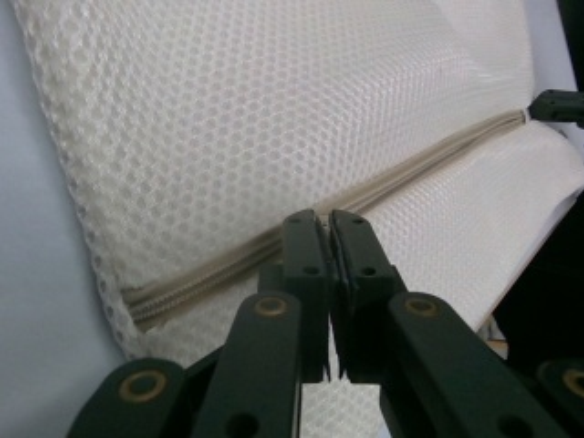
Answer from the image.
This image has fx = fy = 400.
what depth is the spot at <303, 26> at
161 mm.
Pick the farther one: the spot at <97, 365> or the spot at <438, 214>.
The spot at <438, 214>.
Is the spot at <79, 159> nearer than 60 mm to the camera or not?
No.
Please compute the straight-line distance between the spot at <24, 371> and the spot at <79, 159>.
52 mm.
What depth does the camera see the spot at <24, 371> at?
91 mm.
